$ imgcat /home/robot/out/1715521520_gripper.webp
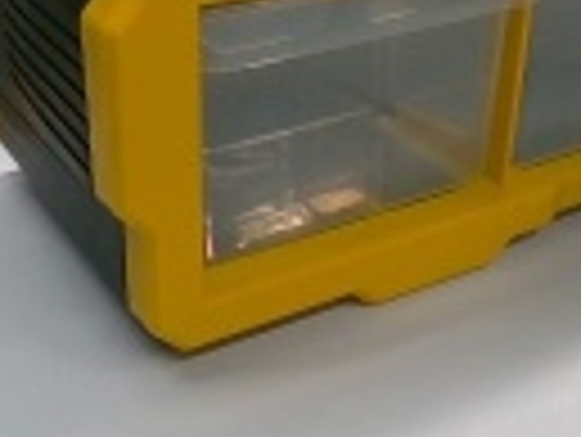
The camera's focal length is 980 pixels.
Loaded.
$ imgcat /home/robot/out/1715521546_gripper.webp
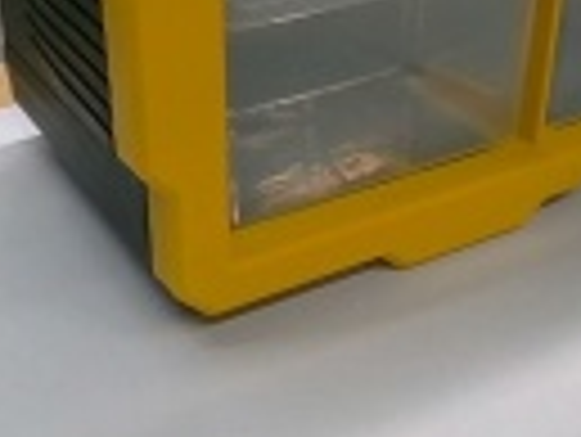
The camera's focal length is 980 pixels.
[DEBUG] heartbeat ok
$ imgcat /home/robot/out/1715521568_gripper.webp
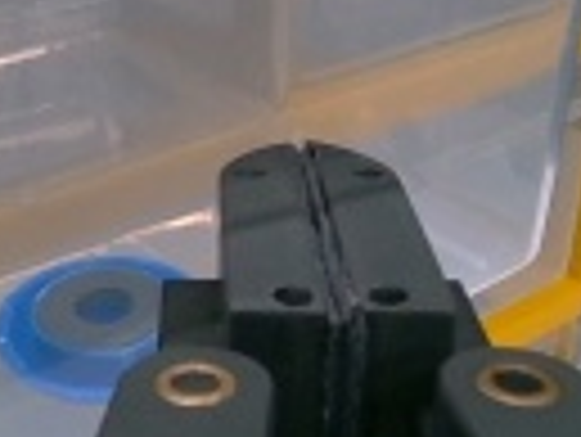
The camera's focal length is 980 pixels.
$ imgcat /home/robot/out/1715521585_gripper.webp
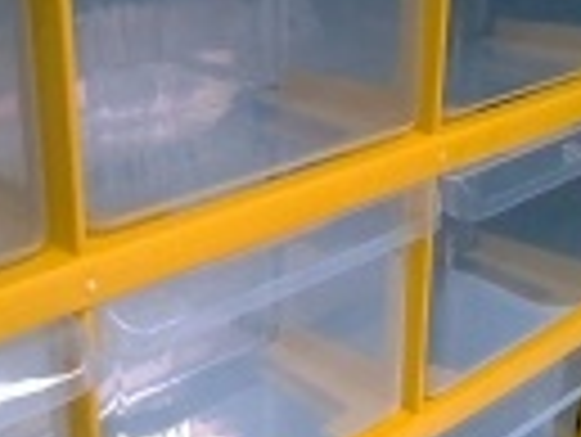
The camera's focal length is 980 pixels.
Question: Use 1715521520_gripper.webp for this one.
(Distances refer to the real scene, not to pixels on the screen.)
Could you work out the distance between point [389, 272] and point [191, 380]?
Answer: Looks like 7.3 cm.

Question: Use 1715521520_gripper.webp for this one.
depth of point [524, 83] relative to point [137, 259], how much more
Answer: Approximately 7.2 cm.

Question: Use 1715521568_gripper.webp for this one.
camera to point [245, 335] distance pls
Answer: I'd say 8.6 cm.

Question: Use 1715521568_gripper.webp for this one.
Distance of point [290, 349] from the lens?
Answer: Maybe 8.6 cm.

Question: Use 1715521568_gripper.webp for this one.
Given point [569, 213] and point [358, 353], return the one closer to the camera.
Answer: It looks like point [358, 353] is nearer.

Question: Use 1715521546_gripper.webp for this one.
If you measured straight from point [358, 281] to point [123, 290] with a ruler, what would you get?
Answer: 7.3 cm or so.

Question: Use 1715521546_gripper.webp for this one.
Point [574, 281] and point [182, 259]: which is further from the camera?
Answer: Point [574, 281].

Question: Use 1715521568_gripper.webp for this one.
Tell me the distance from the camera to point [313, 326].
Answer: 8.6 cm, roughly.

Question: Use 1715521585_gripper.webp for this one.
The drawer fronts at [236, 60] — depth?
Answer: That's 23.1 cm.

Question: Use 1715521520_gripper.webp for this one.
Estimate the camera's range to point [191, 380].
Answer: It's 28.7 cm away.

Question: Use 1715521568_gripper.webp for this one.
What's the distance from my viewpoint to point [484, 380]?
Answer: Its depth is about 7.8 cm.

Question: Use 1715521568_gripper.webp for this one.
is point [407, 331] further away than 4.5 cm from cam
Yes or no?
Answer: Yes.

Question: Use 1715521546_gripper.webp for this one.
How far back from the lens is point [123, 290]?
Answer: Looks like 30.2 cm.

